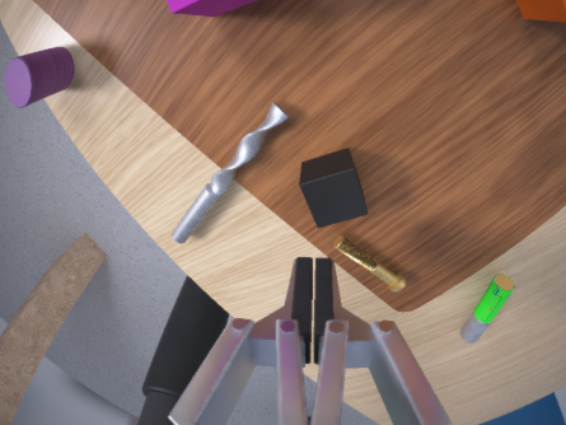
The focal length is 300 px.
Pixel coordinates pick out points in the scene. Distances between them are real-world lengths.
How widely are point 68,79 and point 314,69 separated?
0.435ft

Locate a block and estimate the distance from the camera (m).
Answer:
(332, 188), 0.125 m

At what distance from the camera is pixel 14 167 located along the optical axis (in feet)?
3.858

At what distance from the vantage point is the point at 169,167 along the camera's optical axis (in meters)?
0.156

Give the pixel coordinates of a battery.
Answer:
(487, 308)

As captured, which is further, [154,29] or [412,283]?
[412,283]

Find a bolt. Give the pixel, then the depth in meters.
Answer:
[370,264], 0.166 meters

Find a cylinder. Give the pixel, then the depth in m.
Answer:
(38, 75), 0.101 m

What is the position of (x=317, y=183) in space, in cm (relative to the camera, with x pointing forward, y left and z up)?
(12.4, -1.4, 1.2)

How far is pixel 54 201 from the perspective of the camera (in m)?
1.266

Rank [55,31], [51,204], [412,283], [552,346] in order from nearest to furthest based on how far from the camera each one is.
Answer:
[55,31]
[412,283]
[552,346]
[51,204]

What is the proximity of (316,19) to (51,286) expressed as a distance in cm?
148.8

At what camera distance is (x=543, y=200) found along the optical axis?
0.455 feet

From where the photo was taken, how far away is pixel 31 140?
3.538 feet

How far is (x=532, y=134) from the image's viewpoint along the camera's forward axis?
0.389 feet

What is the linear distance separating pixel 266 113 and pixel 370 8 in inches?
2.64

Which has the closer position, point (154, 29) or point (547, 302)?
point (154, 29)

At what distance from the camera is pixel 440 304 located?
19.7 cm

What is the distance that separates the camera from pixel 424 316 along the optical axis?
0.205 metres

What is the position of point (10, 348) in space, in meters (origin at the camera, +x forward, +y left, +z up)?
(0.762, 1.092, -0.529)

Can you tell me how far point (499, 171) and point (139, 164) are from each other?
201 millimetres
